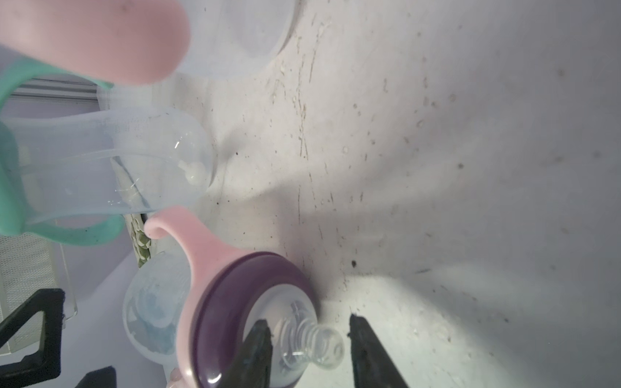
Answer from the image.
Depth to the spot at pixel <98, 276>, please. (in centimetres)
56.1 cm.
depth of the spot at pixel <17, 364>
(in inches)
7.4 in.
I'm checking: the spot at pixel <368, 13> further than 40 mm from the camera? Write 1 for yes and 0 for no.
1
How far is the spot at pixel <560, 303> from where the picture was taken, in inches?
2.8 in.
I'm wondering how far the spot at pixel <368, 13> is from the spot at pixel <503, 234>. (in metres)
0.087 m.
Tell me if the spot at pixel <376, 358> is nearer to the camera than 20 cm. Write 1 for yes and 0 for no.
1
